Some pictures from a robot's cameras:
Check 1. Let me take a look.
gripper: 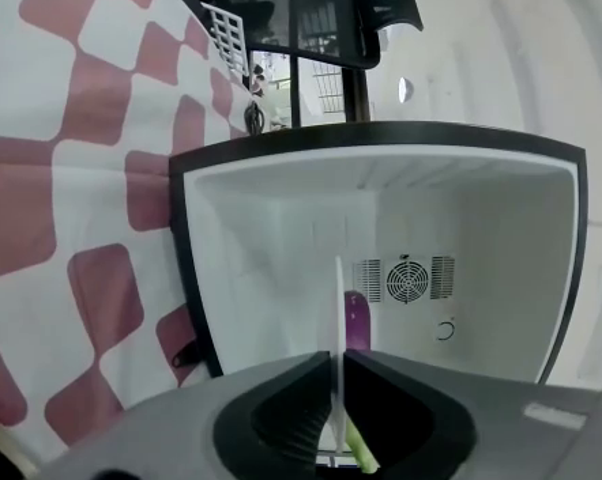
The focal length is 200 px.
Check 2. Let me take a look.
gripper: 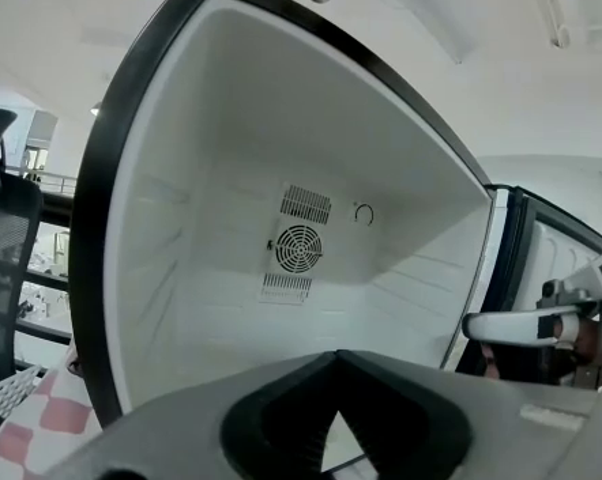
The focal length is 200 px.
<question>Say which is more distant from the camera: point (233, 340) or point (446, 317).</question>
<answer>point (233, 340)</answer>
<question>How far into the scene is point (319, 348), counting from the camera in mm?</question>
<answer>414</answer>
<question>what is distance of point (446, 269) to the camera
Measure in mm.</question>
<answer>284</answer>
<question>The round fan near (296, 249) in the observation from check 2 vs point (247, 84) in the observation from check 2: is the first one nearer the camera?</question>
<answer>no</answer>
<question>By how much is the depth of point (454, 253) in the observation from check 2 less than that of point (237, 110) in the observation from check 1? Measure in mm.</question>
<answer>113</answer>
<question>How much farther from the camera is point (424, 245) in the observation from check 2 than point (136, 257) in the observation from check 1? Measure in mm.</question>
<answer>140</answer>
